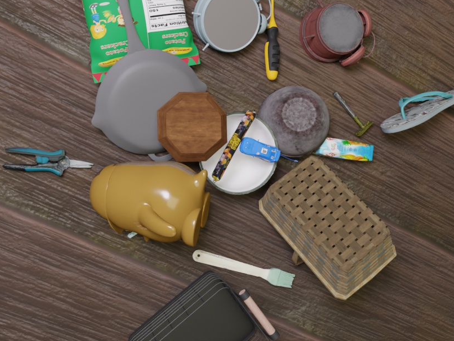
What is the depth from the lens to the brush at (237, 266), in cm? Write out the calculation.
Edge pixels: (193, 252), (293, 282)
Actual span across the line of sight ~ 20.5 cm
Span in the image = sqrt((293 - 193)**2 + (282 - 252)**2) = 104 px
Focal length ~ 510 px
Depth = focal length * actual span / span in the image = 510 * 20.5 / 104 = 100.5 cm
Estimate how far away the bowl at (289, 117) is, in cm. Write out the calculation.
Edge pixels: (278, 89), (316, 150)
Actual span across the line of sight ~ 13.9 cm
Span in the image = sqrt((316 - 278)**2 + (150 - 89)**2) = 72 px
Depth = focal length * actual span / span in the image = 510 * 13.9 / 72 = 98.5 cm
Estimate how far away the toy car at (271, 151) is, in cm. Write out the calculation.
Edge pixels: (240, 142), (297, 161)
Actual span across the line of sight ~ 10.8 cm
Span in the image = sqrt((297 - 240)**2 + (161 - 142)**2) = 60 px
Depth = focal length * actual span / span in the image = 510 * 10.8 / 60 = 91.8 cm
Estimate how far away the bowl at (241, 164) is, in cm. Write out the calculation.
Edge pixels: (261, 120), (221, 191)
Actual span across the line of sight ~ 15.4 cm
Span in the image = sqrt((261 - 221)**2 + (191 - 120)**2) = 81 px
Depth = focal length * actual span / span in the image = 510 * 15.4 / 81 = 97.0 cm
